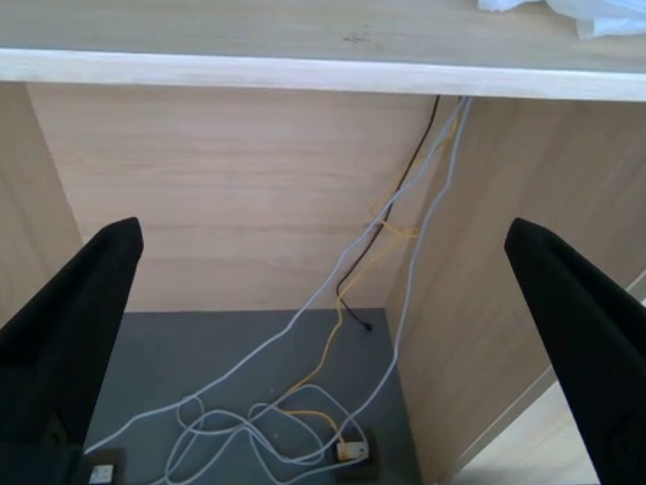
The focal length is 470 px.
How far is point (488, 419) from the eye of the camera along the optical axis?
80.9 centimetres

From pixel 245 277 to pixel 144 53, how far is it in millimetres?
975

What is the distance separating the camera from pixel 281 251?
1139mm

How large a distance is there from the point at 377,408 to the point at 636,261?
781 mm

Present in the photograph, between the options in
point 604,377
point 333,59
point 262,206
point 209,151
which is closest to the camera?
point 604,377

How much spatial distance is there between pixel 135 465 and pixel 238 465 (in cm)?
22.2

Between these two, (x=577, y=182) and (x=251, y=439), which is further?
(x=251, y=439)

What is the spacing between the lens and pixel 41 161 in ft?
2.754

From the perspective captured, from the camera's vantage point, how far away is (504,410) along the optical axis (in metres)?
0.764

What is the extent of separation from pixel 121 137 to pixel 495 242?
2.231ft

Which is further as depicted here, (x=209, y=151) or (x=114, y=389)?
(x=114, y=389)

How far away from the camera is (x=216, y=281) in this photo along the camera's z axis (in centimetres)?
119.9

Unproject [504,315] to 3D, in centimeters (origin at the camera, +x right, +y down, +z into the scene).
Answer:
(28.2, 11.5, 76.6)

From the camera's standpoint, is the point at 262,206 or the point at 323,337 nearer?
the point at 262,206

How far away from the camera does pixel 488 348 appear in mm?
811

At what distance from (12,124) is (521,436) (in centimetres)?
95.0

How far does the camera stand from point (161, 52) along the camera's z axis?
0.246 meters

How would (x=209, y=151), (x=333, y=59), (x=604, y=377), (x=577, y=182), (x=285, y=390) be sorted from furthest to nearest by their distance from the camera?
(x=285, y=390), (x=209, y=151), (x=577, y=182), (x=333, y=59), (x=604, y=377)

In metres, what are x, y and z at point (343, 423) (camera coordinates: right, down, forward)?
(0.049, 0.426, 1.130)

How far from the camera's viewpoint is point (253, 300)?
1.264 metres

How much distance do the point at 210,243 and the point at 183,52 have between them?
34.52 inches

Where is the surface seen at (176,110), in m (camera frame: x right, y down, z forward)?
(-0.258, -0.233, 0.845)

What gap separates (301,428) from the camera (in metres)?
1.118
